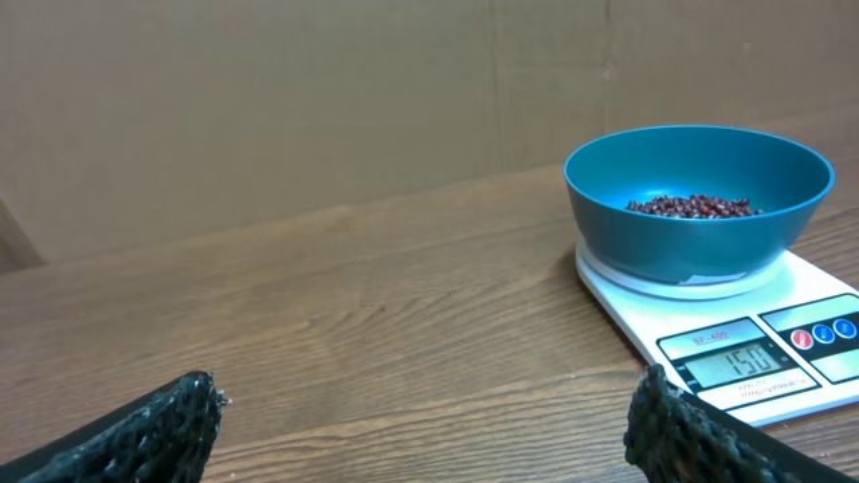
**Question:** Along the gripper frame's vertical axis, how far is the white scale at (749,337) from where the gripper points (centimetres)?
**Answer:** 10.4 centimetres down.

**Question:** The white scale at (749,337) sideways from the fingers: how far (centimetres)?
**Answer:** 20.4 centimetres right.

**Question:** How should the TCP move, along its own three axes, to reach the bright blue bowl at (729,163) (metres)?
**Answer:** 0.247 metres right / 0.026 metres down / 0.281 metres forward.

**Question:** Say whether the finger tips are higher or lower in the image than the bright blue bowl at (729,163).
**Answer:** Lower.

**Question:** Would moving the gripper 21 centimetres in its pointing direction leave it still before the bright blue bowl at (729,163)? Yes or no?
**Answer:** Yes.

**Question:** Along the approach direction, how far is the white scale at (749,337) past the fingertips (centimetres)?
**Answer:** About 15.1 centimetres.

